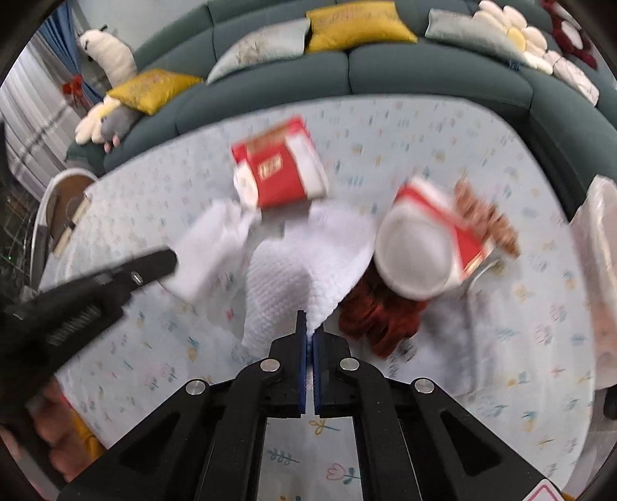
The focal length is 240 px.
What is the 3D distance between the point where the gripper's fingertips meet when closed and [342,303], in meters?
0.032

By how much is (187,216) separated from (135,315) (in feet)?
0.465

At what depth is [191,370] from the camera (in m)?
0.177

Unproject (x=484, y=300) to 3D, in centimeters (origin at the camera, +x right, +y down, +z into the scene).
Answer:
(12.6, 3.0, 13.8)

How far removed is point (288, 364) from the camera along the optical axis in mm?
83

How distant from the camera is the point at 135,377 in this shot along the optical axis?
183 mm

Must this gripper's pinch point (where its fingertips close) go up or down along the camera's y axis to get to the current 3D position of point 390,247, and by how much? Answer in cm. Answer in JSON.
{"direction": "up", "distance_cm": 4.3}

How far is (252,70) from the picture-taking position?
68.2 centimetres

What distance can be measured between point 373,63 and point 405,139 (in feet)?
1.860

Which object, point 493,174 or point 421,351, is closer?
point 421,351

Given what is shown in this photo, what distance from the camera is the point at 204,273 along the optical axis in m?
0.150

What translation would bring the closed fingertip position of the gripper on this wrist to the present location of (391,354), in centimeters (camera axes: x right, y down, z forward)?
(5.5, 2.9, 1.9)

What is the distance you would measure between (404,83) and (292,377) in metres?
0.805

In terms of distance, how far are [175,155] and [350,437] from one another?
51.0 cm

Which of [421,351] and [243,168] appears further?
[243,168]

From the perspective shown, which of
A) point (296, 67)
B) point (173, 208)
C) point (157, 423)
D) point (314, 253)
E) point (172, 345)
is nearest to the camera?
point (157, 423)

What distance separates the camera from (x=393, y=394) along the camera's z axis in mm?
70

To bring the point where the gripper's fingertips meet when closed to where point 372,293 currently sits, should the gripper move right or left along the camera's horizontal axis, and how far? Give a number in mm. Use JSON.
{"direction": "right", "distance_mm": 37}

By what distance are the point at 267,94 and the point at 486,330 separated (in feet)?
2.759

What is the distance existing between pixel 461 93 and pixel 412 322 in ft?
2.625

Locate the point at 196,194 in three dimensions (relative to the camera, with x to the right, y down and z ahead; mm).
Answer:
(-157, -90, 295)

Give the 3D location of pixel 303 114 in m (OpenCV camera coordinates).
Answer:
(-0.010, -0.232, 0.332)

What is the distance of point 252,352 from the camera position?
0.493ft

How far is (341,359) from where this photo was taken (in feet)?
0.279

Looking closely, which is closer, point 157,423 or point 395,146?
point 157,423

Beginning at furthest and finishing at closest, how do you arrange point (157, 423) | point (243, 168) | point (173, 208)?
point (173, 208) > point (243, 168) > point (157, 423)

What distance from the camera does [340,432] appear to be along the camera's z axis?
0.431 feet
